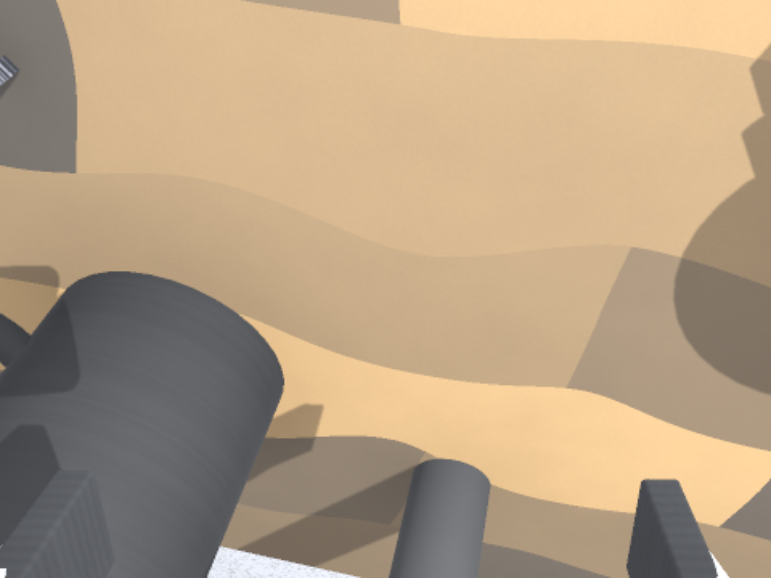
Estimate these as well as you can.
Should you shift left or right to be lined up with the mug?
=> I'd say left.
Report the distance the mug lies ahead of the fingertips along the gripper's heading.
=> 5.6 cm forward.
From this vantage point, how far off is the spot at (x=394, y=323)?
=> 20.0 cm.
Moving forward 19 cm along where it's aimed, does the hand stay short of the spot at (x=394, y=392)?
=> no
